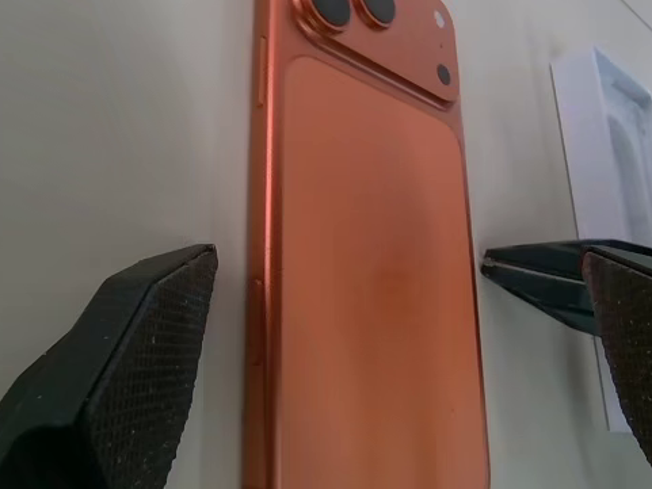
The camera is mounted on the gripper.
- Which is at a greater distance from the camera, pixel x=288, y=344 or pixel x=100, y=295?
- Of the pair pixel x=288, y=344 and pixel x=100, y=295, the one farther out is pixel x=288, y=344.
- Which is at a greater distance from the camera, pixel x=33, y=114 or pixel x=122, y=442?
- Of the pair pixel x=33, y=114 and pixel x=122, y=442, the one farther out is pixel x=33, y=114.
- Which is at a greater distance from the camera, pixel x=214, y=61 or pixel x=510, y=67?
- Of the pair pixel x=214, y=61 and pixel x=510, y=67, the one farther out is pixel x=510, y=67.
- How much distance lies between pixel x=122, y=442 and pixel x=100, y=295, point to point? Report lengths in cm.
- The straight-line distance between pixel x=122, y=442 and pixel x=100, y=295 is 2.0 centimetres.
